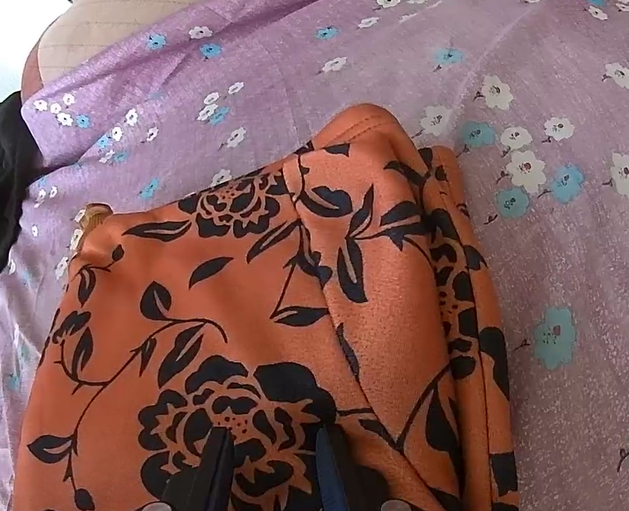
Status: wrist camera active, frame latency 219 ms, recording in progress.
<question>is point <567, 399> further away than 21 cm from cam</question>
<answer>no</answer>
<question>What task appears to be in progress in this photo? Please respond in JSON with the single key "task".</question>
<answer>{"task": "handling or folding a piece of fabric"}</answer>
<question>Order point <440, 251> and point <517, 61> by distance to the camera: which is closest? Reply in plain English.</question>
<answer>That's point <440, 251>.</answer>
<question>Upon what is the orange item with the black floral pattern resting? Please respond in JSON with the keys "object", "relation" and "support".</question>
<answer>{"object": "orange item with black floral pattern", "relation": "on", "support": "purple cloth with white and blue flowers"}</answer>
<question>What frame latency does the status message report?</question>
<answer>The reported frame latency is 219 ms.</answer>
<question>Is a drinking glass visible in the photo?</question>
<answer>No, there is no drinking glass visible in the photo.</answer>
